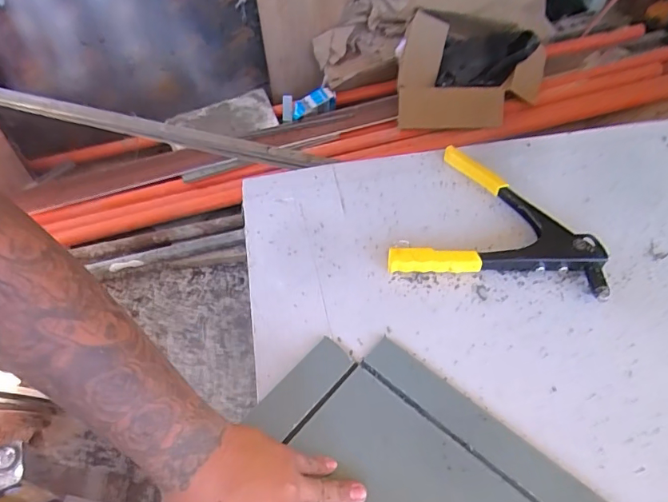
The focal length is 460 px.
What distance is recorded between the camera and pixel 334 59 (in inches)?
77.07

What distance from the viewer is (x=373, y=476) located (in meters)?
0.431

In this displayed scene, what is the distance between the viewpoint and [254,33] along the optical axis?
5.933ft

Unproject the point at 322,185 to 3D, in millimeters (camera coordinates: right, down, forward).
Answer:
(-16, -91, 650)

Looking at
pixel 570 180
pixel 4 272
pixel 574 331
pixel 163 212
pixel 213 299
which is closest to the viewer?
pixel 4 272

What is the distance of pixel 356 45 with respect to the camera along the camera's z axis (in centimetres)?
196.6

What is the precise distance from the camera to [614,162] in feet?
2.151

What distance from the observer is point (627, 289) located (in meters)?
0.534

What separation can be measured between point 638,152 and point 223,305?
125.8 cm

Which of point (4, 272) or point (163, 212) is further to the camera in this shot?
point (163, 212)

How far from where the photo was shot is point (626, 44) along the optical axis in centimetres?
194.9

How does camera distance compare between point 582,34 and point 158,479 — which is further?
point 582,34

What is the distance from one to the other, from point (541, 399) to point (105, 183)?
1.857m

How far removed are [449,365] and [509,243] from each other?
0.607ft

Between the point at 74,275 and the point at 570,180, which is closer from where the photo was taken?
the point at 74,275

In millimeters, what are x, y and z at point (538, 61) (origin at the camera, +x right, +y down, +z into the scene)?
(756, -702, 1717)

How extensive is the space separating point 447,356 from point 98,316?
1.123 ft

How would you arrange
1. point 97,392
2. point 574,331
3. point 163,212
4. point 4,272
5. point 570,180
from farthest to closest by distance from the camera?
point 163,212 > point 570,180 > point 574,331 > point 97,392 > point 4,272

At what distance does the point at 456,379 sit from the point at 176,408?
28.6 centimetres

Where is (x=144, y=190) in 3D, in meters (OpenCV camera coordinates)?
(-0.728, -0.231, 1.780)

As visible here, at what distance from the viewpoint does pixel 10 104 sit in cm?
117.4

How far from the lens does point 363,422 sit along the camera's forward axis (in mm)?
452

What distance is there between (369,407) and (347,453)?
0.048 m
